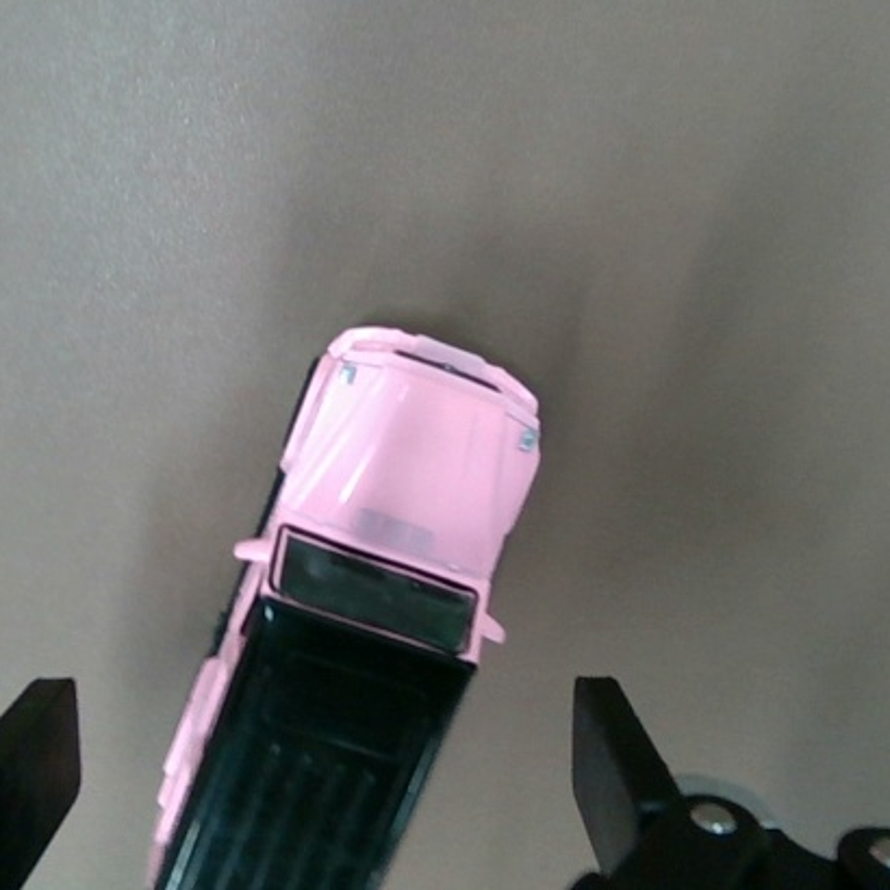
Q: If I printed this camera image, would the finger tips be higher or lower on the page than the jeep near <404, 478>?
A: Lower.
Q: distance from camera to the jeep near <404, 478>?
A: 16.9 centimetres.
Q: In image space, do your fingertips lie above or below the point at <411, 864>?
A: Above.
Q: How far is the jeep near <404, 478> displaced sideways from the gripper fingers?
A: Right 1.5 centimetres.
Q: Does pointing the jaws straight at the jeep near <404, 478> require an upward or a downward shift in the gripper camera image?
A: Up.
